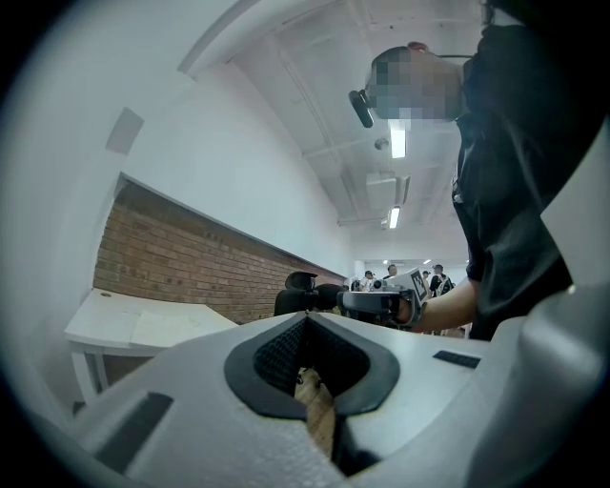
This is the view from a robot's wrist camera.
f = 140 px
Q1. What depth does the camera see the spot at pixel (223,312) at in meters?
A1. 1.11

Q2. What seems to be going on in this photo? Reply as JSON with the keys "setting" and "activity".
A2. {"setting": "a large indoor room with other people in the background", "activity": "a person in dark clothes seems to be handling or operating a gripper device"}

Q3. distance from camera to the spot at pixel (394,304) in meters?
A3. 0.20

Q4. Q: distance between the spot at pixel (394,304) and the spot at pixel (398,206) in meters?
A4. 3.25

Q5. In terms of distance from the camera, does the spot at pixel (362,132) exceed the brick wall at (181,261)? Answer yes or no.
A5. yes

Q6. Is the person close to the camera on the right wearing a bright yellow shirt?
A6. No, the shirt is dark.

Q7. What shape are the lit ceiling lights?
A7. Long, thin rectangles

